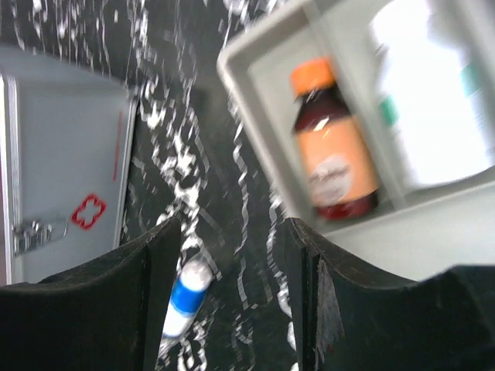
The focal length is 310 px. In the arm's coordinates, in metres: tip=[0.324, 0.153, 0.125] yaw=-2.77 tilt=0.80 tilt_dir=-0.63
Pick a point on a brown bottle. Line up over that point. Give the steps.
Brown bottle: at (339, 169)
Going straight down, the gripper lands at: (288, 189)
Gap right in the image ≈ 0.038 m
Gap up in the image ≈ 0.020 m
Image right, in the arm's axes = (cos(yaw), sin(yaw)) = (cos(-2.77), sin(-2.77)) = (-0.932, -0.363)
Image up, in the arm's axes = (-sin(yaw), cos(yaw)) = (0.363, -0.932)
Move = gap right × image right + gap up × image up = 0.038 × (-0.932, -0.363) + 0.020 × (0.363, -0.932) = (-0.028, -0.032) m
Goal = tip + move = (0.324, 0.153) + (-0.028, -0.032) = (0.296, 0.121) m
Length of the move = √((-0.028)² + (-0.032)²) = 0.043 m
Lined up before moving (within 0.02 m)? 0.043 ≥ 0.02, so no
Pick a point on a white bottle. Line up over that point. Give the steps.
White bottle: at (430, 96)
Going straight down, the gripper lands at: (288, 189)
Gap right in the image ≈ 0.081 m
Gap up in the image ≈ 0.062 m
Image right, in the arm's axes = (cos(yaw), sin(yaw)) = (cos(-2.77), sin(-2.77)) = (-0.932, -0.363)
Image up, in the arm's axes = (-sin(yaw), cos(yaw)) = (0.363, -0.932)
Move = gap right × image right + gap up × image up = 0.081 × (-0.932, -0.363) + 0.062 × (0.363, -0.932) = (-0.053, -0.087) m
Goal = tip + move = (0.324, 0.153) + (-0.053, -0.087) = (0.271, 0.066) m
Length of the move = √((-0.053)² + (-0.087)²) = 0.102 m
Lined up before moving (within 0.02 m)? 0.102 ≥ 0.02, so no
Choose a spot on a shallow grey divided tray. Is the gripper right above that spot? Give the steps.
Shallow grey divided tray: at (420, 233)
Going straight down, the gripper lands at: (288, 189)
Gap right in the image ≈ 0.088 m
Gap up in the image ≈ -0.029 m
Image right, in the arm's axes = (cos(yaw), sin(yaw)) = (cos(-2.77), sin(-2.77)) = (-0.932, -0.363)
Image up, in the arm's axes = (-sin(yaw), cos(yaw)) = (0.363, -0.932)
Move = gap right × image right + gap up × image up = 0.088 × (-0.932, -0.363) + (-0.029) × (0.363, -0.932) = (-0.093, -0.005) m
Goal = tip + move = (0.324, 0.153) + (-0.093, -0.005) = (0.231, 0.148) m
Length of the move = √((-0.093)² + (-0.005)²) = 0.093 m
Lined up (within 0.02 m)? 0.093 ≥ 0.02, so no
